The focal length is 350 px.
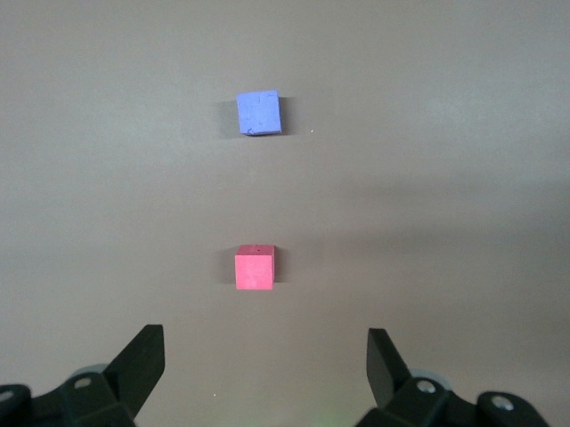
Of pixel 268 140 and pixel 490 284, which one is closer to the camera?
pixel 268 140

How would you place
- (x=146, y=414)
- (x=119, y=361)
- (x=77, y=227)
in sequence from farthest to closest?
(x=146, y=414) → (x=77, y=227) → (x=119, y=361)

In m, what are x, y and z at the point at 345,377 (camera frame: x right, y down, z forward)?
(0.110, 0.308, 0.659)

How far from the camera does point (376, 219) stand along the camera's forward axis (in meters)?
0.601

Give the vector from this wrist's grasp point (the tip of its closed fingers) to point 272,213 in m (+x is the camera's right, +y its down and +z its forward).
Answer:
(-0.017, -0.068, 0.438)

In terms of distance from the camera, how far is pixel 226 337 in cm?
64.9

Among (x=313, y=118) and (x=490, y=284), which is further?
(x=490, y=284)

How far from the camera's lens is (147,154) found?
1.922ft

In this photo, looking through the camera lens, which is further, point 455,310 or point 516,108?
point 455,310

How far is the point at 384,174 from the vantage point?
0.586 metres

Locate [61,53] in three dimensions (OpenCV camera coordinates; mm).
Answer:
(-369, -267, 557)

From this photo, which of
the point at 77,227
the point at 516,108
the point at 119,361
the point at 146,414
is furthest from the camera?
the point at 146,414

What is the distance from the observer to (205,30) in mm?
547

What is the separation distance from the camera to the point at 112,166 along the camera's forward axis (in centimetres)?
59.1

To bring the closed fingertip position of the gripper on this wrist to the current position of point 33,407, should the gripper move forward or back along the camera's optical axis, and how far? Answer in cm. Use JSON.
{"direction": "back", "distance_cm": 6.5}

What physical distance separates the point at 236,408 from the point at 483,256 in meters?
0.549

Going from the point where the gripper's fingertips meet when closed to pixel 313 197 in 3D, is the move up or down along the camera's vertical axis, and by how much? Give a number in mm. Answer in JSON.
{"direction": "up", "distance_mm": 96}

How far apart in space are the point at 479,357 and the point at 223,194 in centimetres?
56.6

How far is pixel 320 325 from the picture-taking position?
0.640 m

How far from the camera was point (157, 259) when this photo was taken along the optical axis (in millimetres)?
621

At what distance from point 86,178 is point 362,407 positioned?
66.9 cm

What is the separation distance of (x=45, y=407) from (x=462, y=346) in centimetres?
69.9

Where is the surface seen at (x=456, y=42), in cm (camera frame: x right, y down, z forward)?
(26.9, -27.9, 54.5)

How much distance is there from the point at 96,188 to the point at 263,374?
45.9 centimetres

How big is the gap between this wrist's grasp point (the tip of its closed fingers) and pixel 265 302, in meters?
0.480

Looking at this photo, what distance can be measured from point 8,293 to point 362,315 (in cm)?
66.0

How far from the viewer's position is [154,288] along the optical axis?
63.2cm
